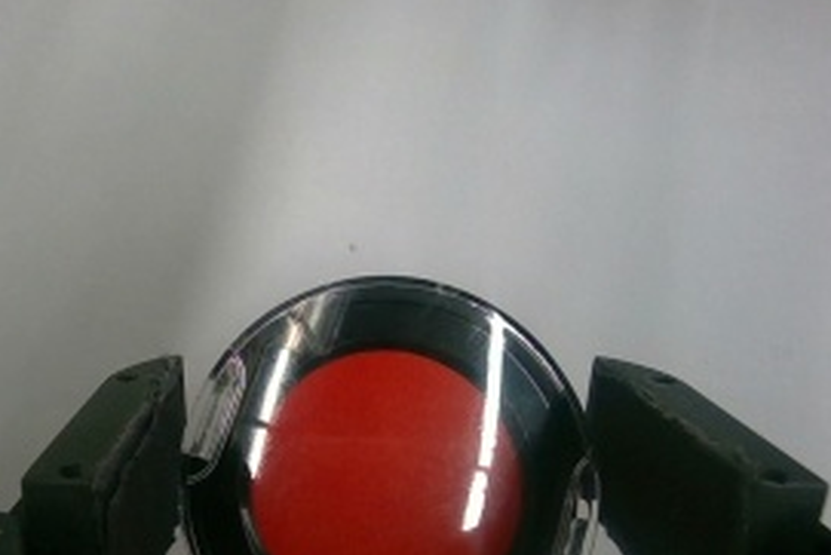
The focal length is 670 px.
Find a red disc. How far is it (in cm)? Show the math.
Pixel: (384, 458)
Edge pixels: (251, 495), (521, 479)
Size in the image = sqrt((521 - 251)**2 + (495 - 479)**2) = 270 px
Real size ~ 3.6 cm
Distance = focal length * real size / size in the image = 670 * 3.6 / 270 = 8.9 cm
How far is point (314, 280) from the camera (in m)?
0.150
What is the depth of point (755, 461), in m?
0.067
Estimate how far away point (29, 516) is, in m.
0.067
